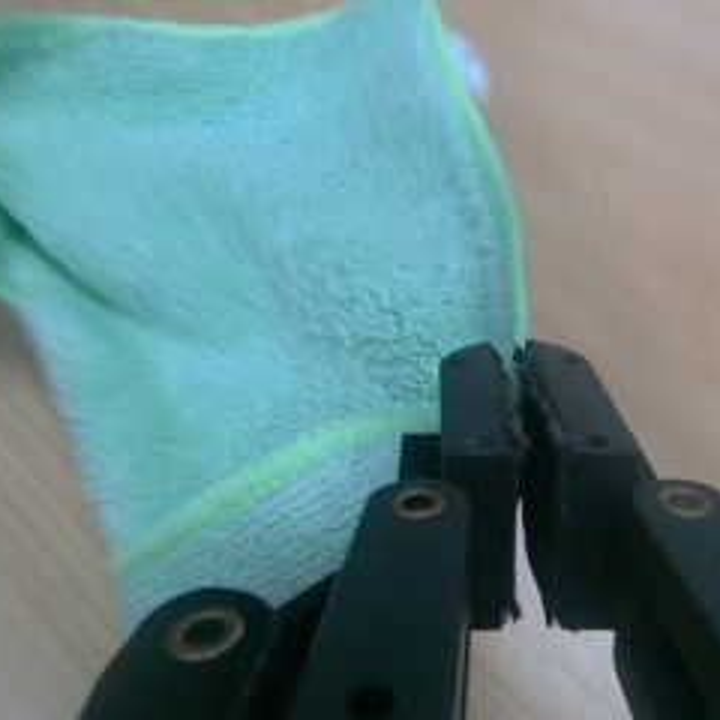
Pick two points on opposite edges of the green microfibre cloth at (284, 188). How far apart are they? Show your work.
Physical span ≈ 15.6 cm
Opposite edges: (37, 347), (456, 79)
Apparent span = √((456 − 37)² + (347 − 79)²) = 497 px
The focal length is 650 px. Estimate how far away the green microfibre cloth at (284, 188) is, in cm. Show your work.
Distance from the camera = focal length × physical span ÷ apparent span = 650 × 15.6 ÷ 497 = 20.4 cm
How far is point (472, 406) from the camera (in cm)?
9.2
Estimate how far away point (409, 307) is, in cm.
18.9
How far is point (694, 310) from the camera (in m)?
0.23
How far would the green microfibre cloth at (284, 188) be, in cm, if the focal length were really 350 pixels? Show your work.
Distance from the camera = focal length × physical span ÷ apparent span = 350 × 15.6 ÷ 497 = 11.0 cm
